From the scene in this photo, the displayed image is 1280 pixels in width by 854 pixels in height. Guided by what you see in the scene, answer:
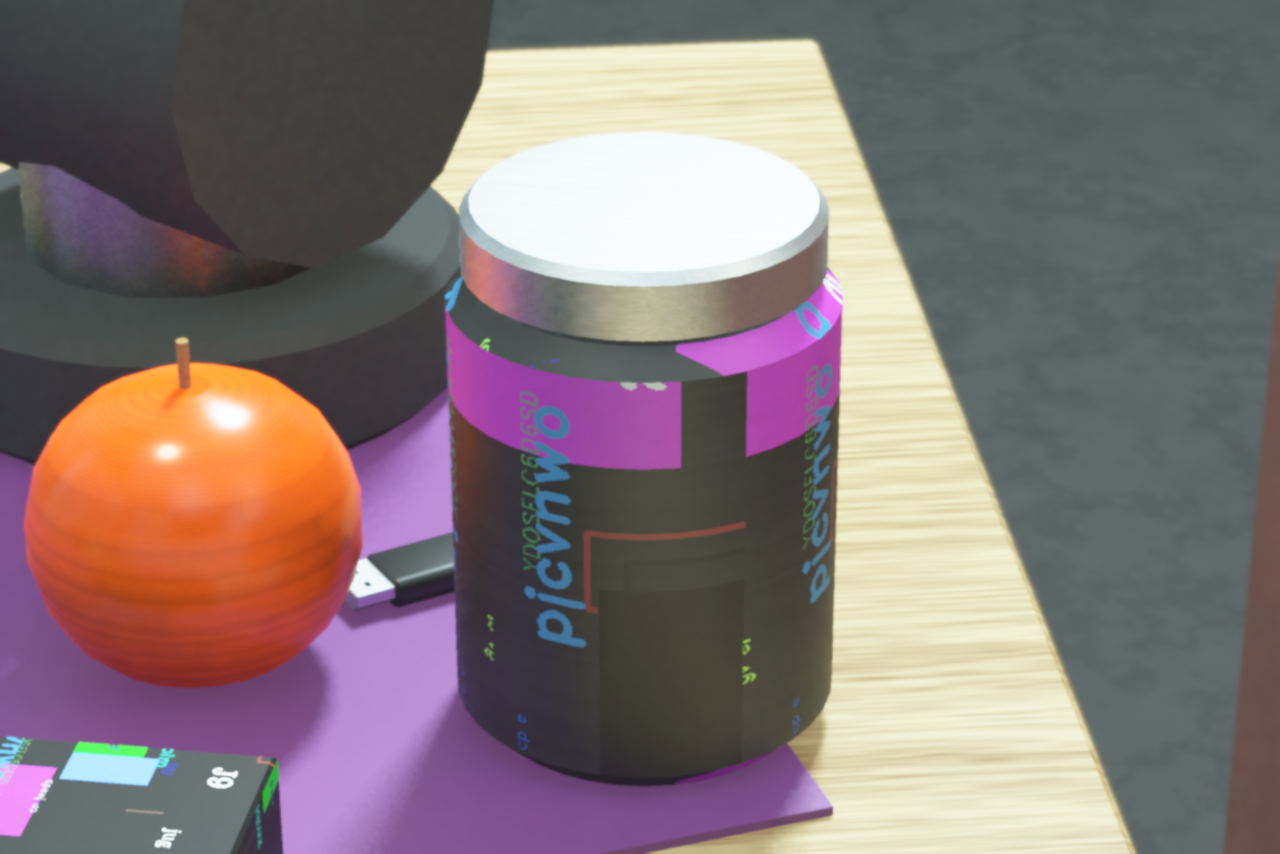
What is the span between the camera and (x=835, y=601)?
72.4 centimetres

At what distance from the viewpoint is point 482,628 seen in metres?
0.652

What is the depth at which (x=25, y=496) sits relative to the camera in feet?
2.503

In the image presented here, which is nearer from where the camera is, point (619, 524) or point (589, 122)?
point (619, 524)

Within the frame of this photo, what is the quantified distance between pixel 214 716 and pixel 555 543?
9.4 centimetres

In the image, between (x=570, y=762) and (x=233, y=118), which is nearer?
(x=570, y=762)

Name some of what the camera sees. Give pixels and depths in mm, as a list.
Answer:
- jar [644, 455]: 615 mm

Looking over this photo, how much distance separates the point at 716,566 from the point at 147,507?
11.3cm

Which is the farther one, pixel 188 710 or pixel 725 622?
pixel 188 710

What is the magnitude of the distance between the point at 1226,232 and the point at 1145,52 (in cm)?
44.7

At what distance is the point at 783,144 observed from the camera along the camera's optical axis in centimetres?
95.5

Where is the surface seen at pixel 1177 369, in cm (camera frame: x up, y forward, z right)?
(4.7, 271.0, 43.6)

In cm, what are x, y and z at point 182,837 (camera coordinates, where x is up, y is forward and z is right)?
(-7.2, 58.9, -8.1)

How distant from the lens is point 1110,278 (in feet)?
9.408

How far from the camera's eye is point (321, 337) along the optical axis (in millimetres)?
763

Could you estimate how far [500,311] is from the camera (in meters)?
0.619

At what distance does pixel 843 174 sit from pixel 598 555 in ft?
1.083

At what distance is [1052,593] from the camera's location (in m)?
2.387
